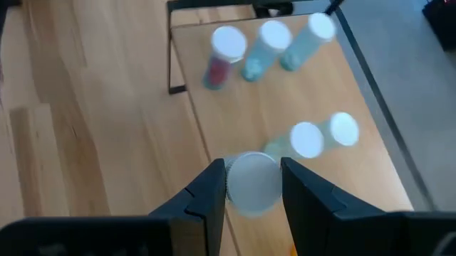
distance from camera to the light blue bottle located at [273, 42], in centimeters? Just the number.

18.1

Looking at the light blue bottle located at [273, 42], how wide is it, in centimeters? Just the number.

2.2

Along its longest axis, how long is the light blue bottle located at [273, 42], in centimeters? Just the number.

6.1

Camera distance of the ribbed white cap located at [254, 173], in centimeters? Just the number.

10.0

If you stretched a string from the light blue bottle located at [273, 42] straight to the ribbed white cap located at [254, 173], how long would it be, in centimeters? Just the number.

12.1

